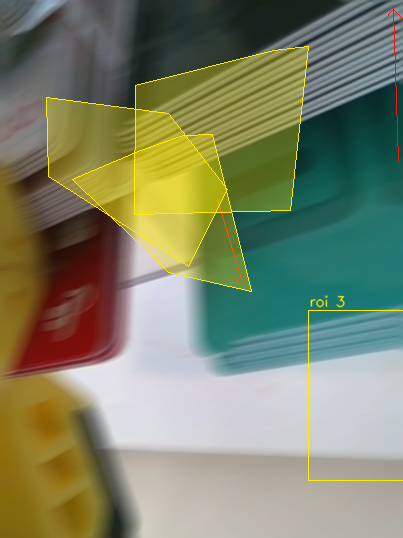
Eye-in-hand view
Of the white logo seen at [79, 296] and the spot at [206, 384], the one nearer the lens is the white logo seen at [79, 296].
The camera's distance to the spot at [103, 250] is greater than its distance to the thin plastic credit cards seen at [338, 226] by 0.8 inches.
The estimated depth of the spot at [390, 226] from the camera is 2.3 inches.
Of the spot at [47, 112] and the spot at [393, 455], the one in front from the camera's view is the spot at [47, 112].
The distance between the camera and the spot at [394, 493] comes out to 21.5 inches.
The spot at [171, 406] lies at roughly 18.6 inches from the camera.
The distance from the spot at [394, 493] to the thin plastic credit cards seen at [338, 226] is 23.0 inches.
